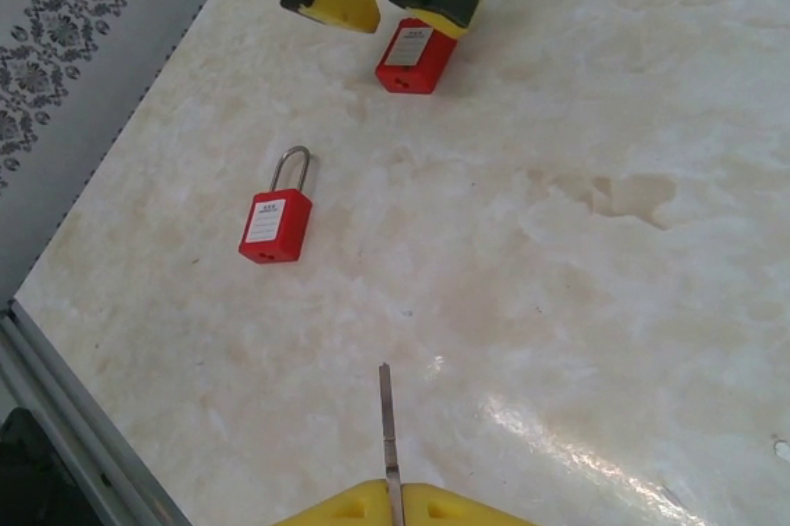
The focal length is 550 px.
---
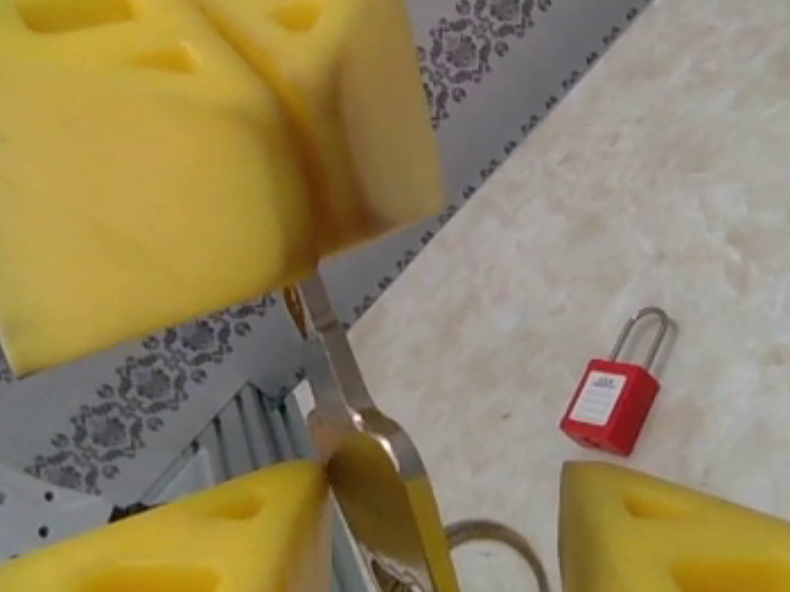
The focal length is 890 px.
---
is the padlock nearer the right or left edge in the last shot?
Right

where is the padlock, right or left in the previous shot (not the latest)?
Left

